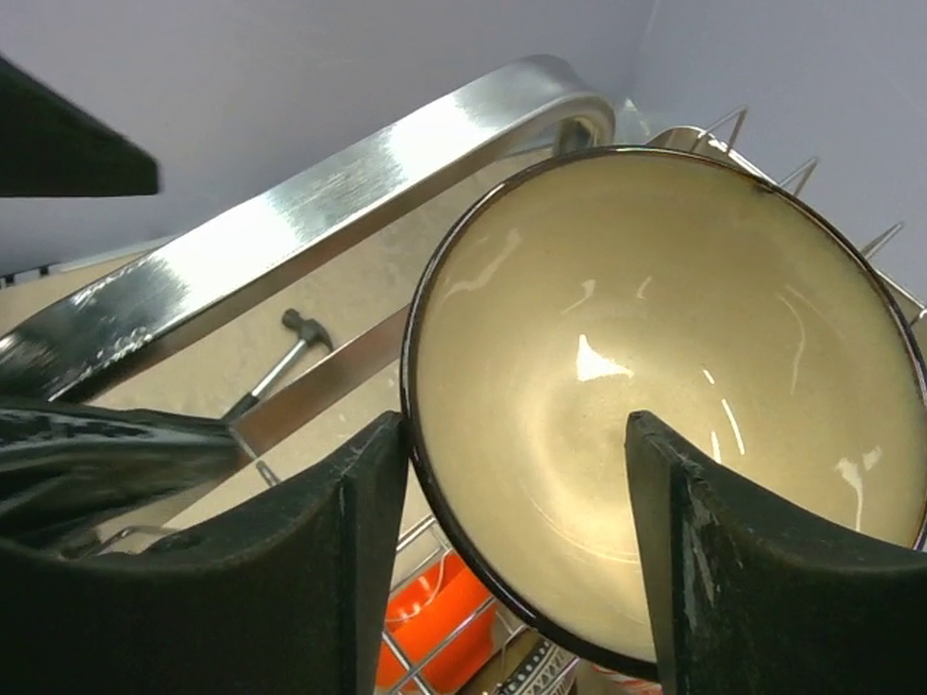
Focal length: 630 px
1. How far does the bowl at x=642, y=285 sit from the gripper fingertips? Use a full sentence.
Distance from the claw tips to the bowl at x=642, y=285 is estimated at 6.4 cm.
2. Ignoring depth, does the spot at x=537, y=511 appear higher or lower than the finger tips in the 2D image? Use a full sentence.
In the 2D image, the spot at x=537, y=511 appears lower than the finger tips.
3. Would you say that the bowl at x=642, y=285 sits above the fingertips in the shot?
Yes.
